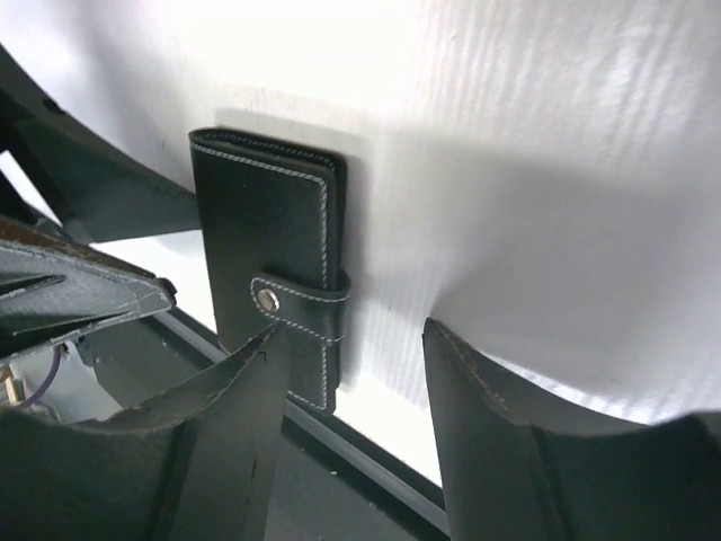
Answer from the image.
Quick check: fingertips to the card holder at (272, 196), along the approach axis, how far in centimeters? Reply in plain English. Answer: Ignoring sideways offset, the card holder is ahead of the fingertips along the approach axis by 3.3 cm.
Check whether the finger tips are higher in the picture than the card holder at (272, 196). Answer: No.
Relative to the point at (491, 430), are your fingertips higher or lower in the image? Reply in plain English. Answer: The fingertips are higher in the image.
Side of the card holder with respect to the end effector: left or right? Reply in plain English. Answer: The card holder is positioned to the gripper's left.
